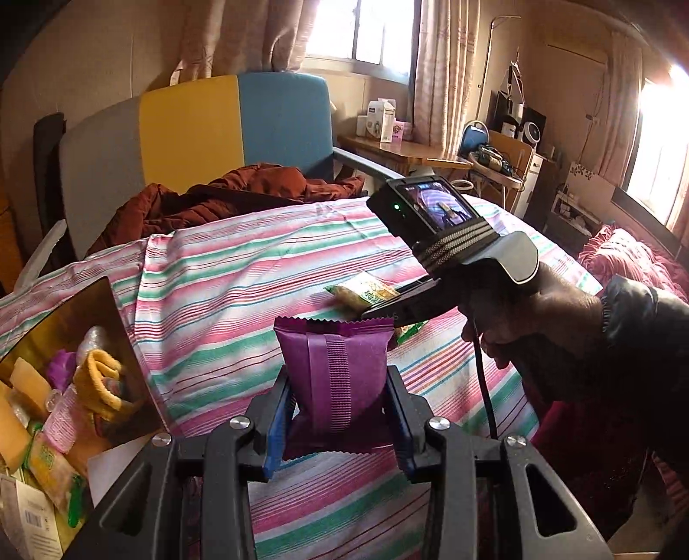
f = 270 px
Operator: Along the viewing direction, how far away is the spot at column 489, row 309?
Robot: 6 in.
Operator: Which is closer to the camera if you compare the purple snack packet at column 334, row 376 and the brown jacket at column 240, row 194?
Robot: The purple snack packet.
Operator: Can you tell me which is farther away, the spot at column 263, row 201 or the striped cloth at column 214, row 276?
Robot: The spot at column 263, row 201.
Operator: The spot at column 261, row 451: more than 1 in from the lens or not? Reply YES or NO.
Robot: YES.
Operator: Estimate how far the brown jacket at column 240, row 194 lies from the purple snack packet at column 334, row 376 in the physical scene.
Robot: 22 in.
